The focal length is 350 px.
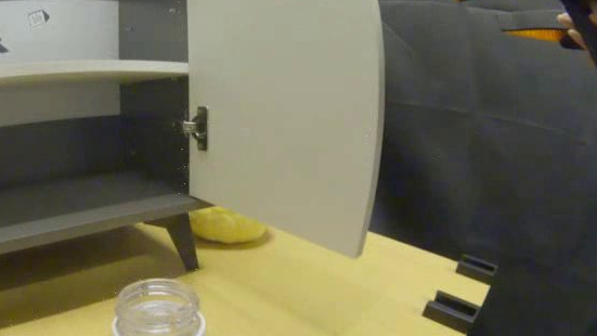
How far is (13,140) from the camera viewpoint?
0.313 meters

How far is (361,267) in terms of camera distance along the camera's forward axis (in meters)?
0.401

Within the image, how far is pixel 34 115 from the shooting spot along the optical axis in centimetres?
33.1

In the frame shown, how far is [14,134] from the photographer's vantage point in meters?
0.313

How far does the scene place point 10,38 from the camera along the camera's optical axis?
0.299 meters

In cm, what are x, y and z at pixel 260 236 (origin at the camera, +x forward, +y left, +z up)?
(44.3, 4.8, -10.1)

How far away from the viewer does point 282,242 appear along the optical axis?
1.444 ft

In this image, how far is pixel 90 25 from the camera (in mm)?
387

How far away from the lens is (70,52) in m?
0.372
